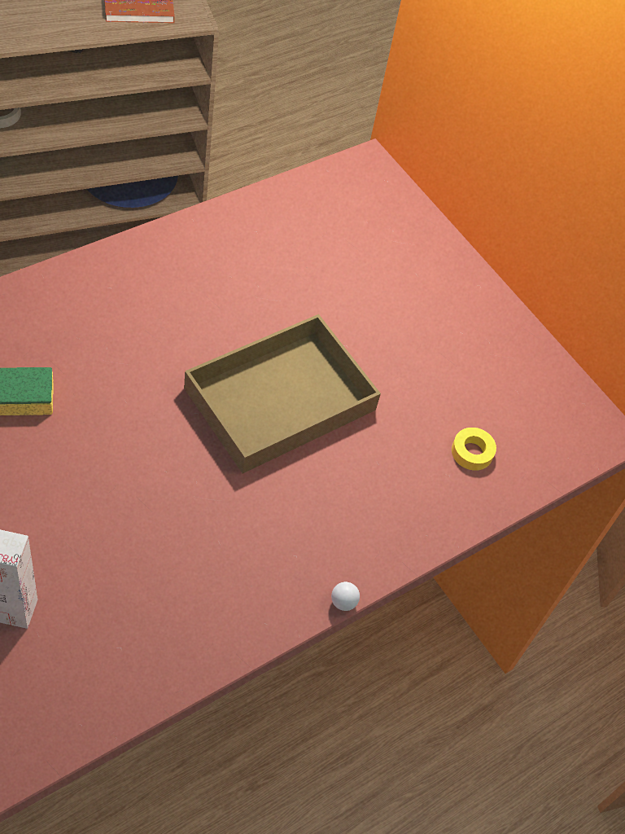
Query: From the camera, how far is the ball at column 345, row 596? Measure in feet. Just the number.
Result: 4.9
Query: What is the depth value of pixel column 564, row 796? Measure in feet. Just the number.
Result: 7.5
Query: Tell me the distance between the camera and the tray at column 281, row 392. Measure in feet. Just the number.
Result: 5.6
